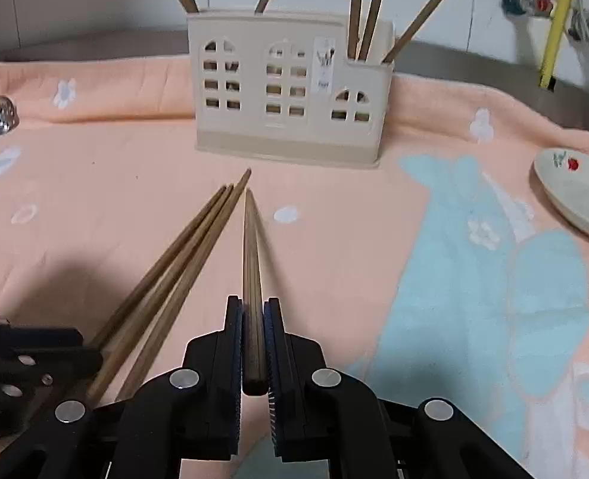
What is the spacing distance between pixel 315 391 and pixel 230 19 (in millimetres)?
306

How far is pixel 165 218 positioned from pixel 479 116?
38.9cm

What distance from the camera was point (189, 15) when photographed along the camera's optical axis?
278 millimetres

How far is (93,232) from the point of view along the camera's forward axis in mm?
257

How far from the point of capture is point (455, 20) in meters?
0.365

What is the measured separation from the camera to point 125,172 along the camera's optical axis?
12.84 inches

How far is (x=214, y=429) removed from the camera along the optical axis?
63 millimetres

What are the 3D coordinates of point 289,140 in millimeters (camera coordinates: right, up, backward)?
(-4, 96, -347)

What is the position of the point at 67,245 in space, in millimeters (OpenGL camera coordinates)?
(-173, -7, -243)

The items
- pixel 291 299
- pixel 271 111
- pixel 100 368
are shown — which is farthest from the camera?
pixel 271 111

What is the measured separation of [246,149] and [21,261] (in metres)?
0.236

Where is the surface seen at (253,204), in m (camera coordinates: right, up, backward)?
(-0.033, 0.028, -0.298)

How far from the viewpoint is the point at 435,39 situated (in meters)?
0.385

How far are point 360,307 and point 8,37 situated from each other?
2.095 ft

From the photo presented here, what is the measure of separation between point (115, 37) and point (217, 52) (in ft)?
0.663

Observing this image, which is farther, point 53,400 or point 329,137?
point 329,137

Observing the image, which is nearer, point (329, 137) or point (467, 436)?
point (467, 436)

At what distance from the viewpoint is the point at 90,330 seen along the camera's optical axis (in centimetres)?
19.0

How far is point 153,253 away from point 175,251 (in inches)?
0.61

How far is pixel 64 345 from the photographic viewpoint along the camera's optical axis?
164mm

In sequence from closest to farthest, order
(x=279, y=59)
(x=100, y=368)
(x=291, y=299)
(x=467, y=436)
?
(x=467, y=436) → (x=100, y=368) → (x=291, y=299) → (x=279, y=59)

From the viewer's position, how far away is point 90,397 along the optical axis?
157 mm

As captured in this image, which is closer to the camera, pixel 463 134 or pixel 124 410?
pixel 124 410
